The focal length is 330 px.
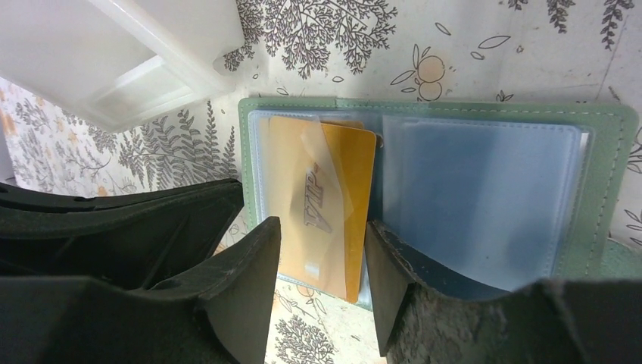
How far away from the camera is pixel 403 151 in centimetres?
13.0

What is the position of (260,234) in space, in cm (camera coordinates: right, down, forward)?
(-2.3, 1.8, 11.8)

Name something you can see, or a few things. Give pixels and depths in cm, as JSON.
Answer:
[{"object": "orange credit card", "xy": [325, 205], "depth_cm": 15.1}]

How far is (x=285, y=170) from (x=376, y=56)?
66 millimetres

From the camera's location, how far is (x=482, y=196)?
11.9cm

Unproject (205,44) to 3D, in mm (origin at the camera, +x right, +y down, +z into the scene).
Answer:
(-51, -61, 140)

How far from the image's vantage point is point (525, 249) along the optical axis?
0.116 metres

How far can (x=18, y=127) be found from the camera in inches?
16.63

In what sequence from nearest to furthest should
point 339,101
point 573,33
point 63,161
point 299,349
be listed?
1. point 573,33
2. point 339,101
3. point 299,349
4. point 63,161

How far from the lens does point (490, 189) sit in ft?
0.383

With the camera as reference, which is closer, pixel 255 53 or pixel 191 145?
pixel 255 53

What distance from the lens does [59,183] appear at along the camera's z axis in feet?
1.289

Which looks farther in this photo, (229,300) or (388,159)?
(388,159)

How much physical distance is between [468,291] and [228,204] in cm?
14.5

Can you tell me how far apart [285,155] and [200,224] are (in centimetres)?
6.5

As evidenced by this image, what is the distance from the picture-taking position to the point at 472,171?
119 millimetres

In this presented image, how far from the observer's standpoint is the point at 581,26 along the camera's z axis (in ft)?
0.314

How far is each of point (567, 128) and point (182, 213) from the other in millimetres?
170
